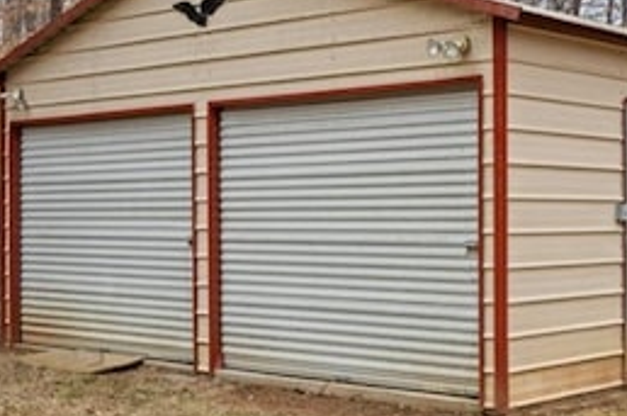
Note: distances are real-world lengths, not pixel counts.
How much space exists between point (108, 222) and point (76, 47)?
145 centimetres

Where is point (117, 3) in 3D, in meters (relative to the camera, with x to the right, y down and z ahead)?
(-1.51, -1.60, 8.73)

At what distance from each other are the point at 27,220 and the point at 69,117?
1.12 meters

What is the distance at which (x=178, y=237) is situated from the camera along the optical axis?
27.4 ft

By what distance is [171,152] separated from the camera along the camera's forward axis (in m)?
8.41

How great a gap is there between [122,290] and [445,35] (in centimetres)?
373

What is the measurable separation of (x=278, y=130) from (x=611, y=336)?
2.68 m

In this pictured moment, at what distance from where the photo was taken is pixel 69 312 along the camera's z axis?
9369mm

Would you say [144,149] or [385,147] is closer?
[385,147]

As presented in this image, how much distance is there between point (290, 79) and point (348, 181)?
0.84 metres

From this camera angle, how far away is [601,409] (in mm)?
6366

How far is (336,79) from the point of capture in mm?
7136

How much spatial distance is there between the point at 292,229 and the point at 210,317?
1008 mm

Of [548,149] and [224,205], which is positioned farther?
[224,205]

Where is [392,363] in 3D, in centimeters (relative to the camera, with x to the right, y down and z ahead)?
(51, 99, 688)

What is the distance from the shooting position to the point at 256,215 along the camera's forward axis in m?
7.76

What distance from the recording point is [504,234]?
6100 mm

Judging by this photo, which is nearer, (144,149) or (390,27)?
(390,27)

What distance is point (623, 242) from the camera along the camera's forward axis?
22.6 feet

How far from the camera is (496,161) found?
613cm

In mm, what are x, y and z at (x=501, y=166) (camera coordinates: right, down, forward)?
(1079, -237, 6114)
